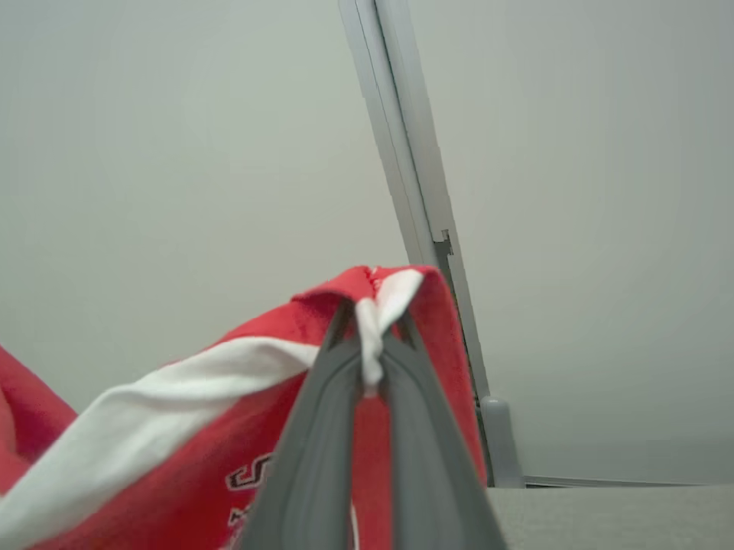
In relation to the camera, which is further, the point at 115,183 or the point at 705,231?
the point at 115,183

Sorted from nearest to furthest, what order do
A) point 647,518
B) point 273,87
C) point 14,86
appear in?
1. point 647,518
2. point 273,87
3. point 14,86

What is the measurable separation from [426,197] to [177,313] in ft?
1.52

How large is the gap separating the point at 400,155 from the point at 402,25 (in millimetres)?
134

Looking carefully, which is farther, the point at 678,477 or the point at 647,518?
the point at 678,477

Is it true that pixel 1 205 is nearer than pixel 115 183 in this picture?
No

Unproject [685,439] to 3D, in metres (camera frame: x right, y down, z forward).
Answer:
(0.426, 0.221, 0.476)

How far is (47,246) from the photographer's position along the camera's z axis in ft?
2.18

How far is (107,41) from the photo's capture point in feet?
1.59

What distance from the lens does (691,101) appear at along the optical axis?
1.109 feet

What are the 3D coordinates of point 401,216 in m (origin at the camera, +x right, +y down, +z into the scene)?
(0.044, -0.074, 0.472)

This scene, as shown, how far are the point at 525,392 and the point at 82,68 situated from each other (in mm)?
765

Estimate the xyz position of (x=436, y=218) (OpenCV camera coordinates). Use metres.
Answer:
(0.085, -0.070, 0.458)

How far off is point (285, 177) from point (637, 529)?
48.5 cm

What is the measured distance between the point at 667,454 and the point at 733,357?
0.551 feet

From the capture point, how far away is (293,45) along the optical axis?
0.43 metres

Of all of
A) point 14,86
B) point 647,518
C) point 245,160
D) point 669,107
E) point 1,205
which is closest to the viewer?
point 647,518

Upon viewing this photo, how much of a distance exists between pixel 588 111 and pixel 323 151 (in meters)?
0.29

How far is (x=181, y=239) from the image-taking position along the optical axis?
0.58 metres

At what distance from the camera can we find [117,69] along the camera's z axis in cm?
49.6

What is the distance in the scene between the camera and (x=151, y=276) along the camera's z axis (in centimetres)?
62.3

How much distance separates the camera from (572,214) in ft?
1.34

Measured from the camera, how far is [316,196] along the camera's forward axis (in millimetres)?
489
